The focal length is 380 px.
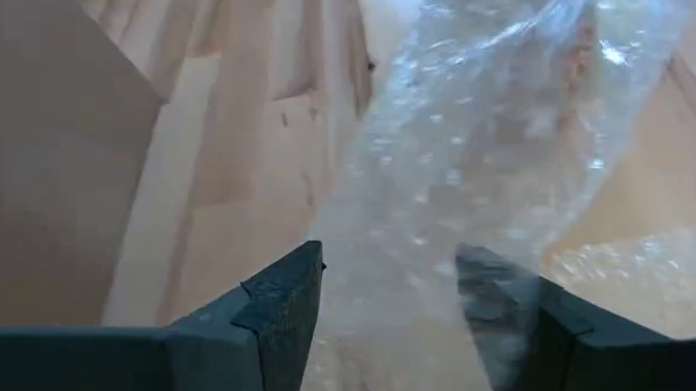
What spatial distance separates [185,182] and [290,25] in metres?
0.165

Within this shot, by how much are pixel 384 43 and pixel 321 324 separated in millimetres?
208

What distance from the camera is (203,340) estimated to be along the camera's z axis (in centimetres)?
4.1

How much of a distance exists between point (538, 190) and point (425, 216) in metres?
0.060

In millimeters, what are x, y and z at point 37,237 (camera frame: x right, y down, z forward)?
(-157, 21, 191)

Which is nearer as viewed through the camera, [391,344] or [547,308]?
[547,308]

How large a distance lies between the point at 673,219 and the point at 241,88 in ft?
0.935

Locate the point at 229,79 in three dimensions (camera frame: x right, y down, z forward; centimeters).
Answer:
(-9.7, -9.5, 30.7)

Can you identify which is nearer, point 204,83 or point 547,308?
point 547,308

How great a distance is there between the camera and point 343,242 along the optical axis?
20.7 cm

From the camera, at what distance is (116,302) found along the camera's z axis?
0.224m

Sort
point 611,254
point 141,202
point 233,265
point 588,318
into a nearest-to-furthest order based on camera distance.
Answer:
point 588,318 < point 611,254 < point 233,265 < point 141,202

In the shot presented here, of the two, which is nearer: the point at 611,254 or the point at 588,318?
the point at 588,318

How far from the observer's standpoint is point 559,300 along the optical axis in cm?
6.8

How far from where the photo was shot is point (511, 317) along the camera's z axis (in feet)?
0.243

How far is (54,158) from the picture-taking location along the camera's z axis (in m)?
0.208

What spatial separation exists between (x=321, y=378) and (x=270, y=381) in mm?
125

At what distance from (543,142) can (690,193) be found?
0.070 metres

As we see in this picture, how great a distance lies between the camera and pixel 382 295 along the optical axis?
0.187 metres

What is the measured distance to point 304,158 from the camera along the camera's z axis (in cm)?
24.5

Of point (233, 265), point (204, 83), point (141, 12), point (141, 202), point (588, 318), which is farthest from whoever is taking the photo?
point (141, 12)

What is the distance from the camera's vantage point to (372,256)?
0.199 meters

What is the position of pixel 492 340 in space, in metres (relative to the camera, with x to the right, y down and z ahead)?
(0.033, 0.033, 0.083)
